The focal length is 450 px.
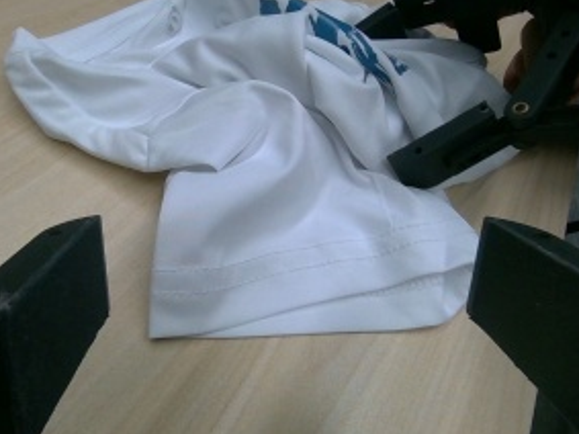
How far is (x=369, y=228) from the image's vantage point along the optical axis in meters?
0.171

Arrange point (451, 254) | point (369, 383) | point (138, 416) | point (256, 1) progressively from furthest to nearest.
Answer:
point (256, 1) > point (451, 254) > point (369, 383) > point (138, 416)

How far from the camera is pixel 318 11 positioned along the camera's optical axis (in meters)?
0.185

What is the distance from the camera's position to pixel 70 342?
0.074 m

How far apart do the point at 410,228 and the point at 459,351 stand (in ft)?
0.152

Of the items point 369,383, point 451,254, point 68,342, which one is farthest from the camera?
point 451,254

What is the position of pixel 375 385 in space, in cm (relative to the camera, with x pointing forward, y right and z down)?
(14.6, 2.7, 5.4)

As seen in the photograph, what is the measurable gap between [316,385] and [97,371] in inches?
2.60

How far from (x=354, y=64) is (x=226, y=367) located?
0.123 m

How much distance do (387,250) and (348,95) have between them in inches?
2.38

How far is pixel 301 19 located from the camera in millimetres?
175

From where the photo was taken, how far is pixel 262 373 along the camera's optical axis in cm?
13.8

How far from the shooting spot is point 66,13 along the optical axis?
215mm

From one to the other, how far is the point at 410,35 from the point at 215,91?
0.111 m

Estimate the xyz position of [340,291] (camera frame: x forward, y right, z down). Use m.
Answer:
(0.161, 0.018, 0.026)

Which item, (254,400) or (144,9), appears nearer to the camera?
(254,400)

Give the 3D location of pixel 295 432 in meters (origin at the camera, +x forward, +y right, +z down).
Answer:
(0.130, 0.002, 0.063)

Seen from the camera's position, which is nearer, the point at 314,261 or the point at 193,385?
the point at 193,385

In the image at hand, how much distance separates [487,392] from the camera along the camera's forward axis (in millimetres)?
156

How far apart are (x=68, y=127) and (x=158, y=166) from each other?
0.135ft

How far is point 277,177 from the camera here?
0.154 metres

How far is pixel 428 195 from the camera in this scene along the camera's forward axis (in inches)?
7.22

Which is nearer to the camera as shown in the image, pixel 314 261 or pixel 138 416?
pixel 138 416
